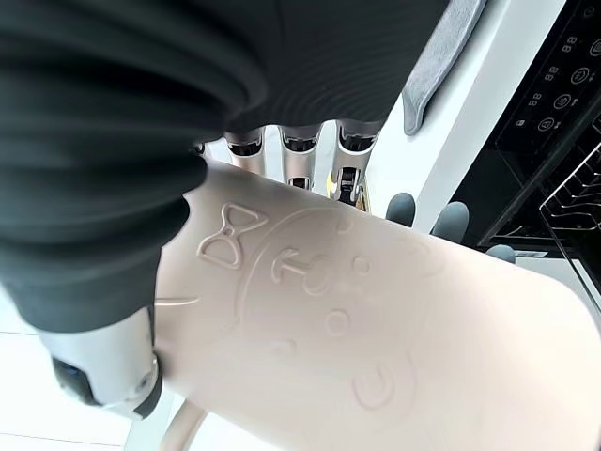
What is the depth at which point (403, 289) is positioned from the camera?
0.329ft

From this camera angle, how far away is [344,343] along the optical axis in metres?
0.094

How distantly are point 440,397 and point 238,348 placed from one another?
0.205 ft

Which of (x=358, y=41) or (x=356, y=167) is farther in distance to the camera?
(x=356, y=167)

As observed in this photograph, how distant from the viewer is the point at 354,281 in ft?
0.331

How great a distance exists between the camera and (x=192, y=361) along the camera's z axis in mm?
94

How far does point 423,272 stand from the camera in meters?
0.103

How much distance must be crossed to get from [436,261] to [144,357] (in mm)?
98

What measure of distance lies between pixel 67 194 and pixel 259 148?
91 millimetres

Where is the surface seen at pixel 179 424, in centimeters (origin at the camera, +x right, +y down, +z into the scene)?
(-3.5, 6.0, 9.7)

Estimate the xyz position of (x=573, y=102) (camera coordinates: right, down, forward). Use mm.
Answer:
(318, -151, 323)

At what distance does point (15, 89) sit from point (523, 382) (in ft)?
0.444

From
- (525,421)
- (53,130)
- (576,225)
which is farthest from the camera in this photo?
(576,225)

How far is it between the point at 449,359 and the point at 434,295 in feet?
0.065

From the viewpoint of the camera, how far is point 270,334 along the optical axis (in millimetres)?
94

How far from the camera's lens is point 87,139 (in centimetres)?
4.4

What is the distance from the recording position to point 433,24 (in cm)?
6.3

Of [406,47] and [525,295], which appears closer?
[406,47]

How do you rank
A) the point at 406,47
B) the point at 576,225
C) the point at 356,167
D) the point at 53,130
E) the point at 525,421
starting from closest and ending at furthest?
1. the point at 53,130
2. the point at 406,47
3. the point at 525,421
4. the point at 356,167
5. the point at 576,225

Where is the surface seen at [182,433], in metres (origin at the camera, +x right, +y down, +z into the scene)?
(-0.034, 0.063, 0.097)

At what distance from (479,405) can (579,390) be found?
3.5 centimetres

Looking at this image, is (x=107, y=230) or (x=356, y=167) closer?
(x=107, y=230)

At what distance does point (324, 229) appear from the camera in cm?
10.8
